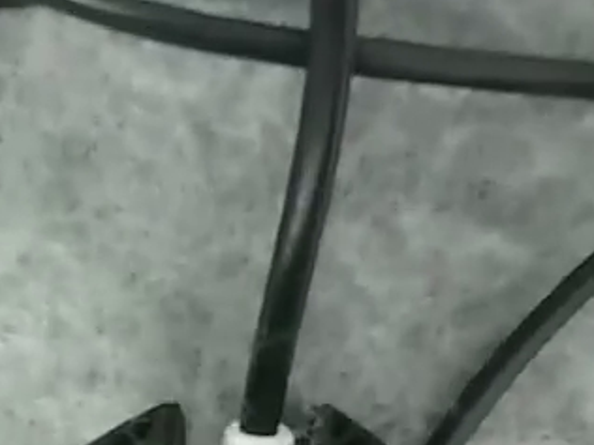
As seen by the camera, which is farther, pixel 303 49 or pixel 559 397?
pixel 559 397

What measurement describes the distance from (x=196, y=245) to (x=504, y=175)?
0.04 m

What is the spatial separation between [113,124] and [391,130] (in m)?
0.04

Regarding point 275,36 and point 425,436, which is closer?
point 275,36

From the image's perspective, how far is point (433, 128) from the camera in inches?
4.48

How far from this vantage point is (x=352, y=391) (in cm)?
12.4

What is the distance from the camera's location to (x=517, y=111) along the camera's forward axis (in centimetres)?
11.4

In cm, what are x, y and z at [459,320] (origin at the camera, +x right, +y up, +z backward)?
(2.3, -1.4, -12.2)

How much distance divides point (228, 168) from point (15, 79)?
0.03 metres

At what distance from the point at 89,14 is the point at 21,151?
2.2 cm

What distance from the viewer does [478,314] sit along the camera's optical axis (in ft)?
0.40

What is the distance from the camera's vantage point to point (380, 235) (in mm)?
117

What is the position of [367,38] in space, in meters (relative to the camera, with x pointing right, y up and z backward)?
(0.008, 0.022, -0.107)

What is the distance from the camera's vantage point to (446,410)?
0.13 meters

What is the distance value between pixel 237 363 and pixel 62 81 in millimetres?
46

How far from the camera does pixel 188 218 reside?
115 mm

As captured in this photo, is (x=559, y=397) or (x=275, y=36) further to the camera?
(x=559, y=397)

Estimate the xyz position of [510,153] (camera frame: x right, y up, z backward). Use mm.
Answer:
(28, 9, -115)

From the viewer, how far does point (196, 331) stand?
4.70 inches

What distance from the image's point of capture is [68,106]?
0.11 meters

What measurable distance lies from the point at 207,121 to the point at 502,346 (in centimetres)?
5.2
